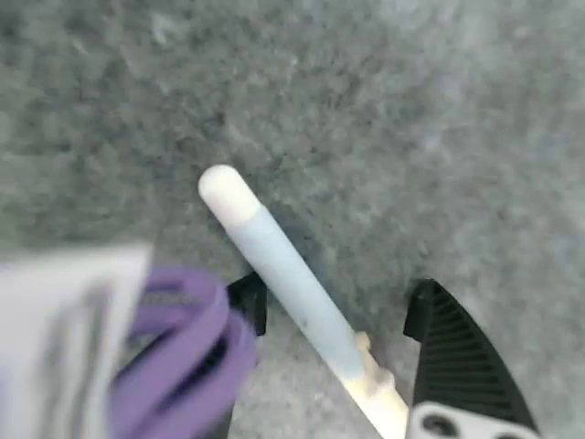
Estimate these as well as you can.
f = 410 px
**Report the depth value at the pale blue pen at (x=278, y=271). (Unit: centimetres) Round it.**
11 cm

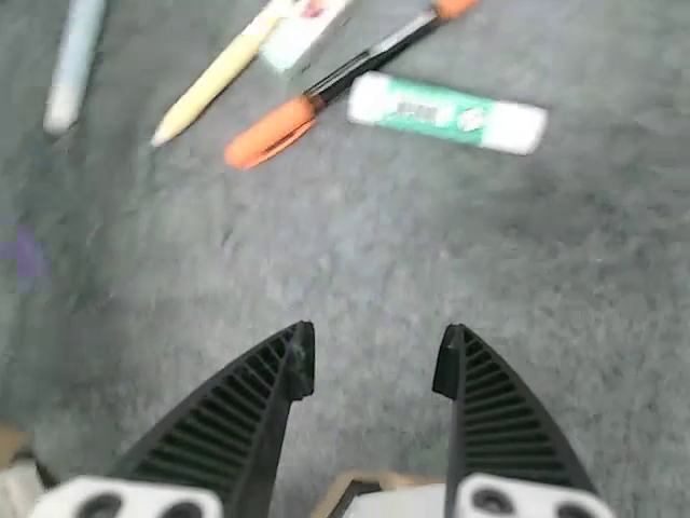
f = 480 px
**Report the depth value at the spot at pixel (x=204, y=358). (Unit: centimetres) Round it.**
24 cm

